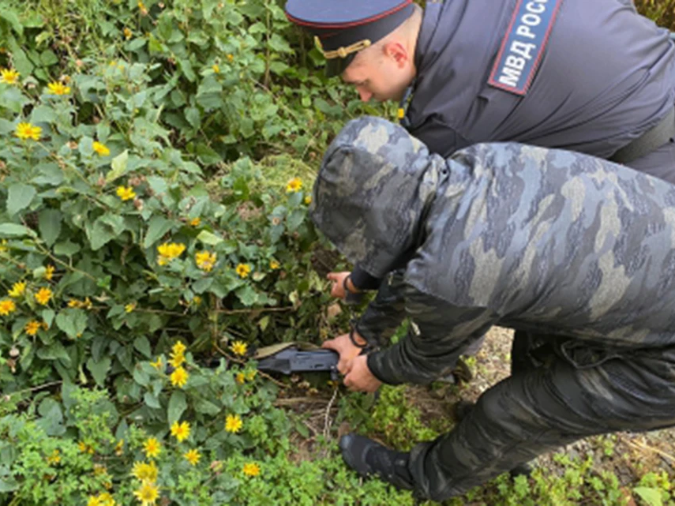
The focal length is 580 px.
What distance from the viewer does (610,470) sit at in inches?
104

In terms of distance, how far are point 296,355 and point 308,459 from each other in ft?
1.38

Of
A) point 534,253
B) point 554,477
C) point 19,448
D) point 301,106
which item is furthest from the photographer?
point 301,106

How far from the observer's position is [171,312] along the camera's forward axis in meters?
2.12

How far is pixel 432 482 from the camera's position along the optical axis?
2.17 m

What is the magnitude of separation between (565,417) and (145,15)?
2.51 m

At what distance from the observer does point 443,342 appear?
168 cm

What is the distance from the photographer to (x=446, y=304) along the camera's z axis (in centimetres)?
146

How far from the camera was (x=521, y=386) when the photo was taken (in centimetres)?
189

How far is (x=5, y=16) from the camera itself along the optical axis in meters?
2.42

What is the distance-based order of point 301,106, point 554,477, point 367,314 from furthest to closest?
point 301,106
point 554,477
point 367,314

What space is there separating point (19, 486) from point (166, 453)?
0.44 metres

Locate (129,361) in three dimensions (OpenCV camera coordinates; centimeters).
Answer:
(-80, 42, 222)

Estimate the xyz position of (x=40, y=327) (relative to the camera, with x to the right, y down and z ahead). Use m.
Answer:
(-1.06, 0.27, 2.06)

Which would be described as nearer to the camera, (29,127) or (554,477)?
(29,127)

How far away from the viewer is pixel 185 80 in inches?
109

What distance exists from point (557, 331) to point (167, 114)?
2.00 m

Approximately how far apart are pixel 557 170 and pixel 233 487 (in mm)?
1417

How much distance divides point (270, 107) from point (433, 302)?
1.65 meters

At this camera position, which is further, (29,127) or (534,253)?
(29,127)

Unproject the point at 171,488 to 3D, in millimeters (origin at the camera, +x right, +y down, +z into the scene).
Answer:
(-515, 731, 1804)

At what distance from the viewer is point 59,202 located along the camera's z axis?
80.4 inches

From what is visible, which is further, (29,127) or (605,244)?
(29,127)
